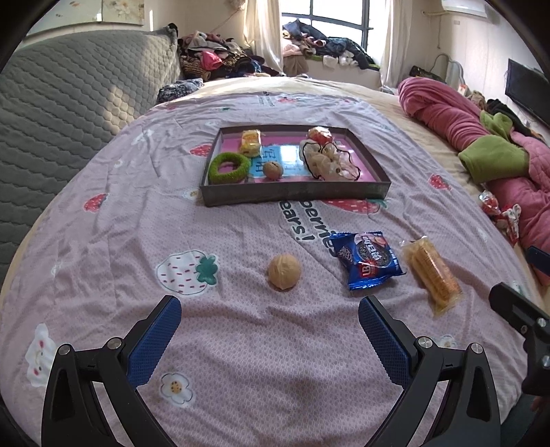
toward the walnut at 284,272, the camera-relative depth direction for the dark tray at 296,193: closer
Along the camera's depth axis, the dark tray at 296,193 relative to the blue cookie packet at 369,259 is farther.
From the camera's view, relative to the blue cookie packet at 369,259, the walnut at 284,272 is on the left.
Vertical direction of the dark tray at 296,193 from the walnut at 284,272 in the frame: up
